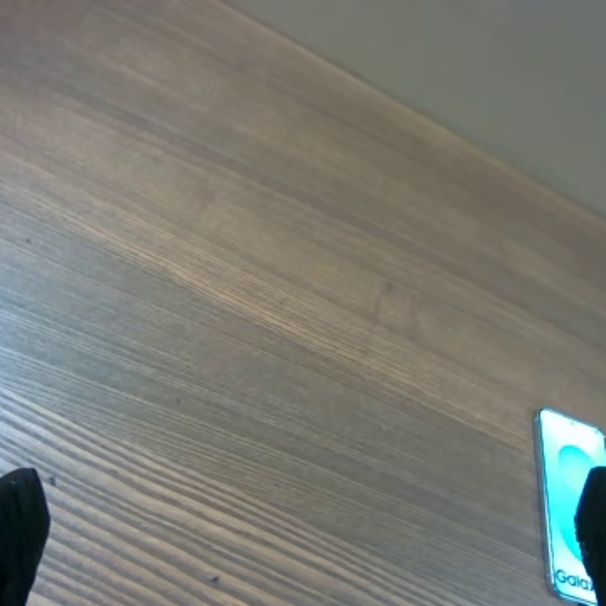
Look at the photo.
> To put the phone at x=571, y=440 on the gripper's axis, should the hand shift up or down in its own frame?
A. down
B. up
A.
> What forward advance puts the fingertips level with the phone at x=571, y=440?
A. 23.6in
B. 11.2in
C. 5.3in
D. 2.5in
B.
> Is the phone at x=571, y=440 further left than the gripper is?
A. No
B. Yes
A.
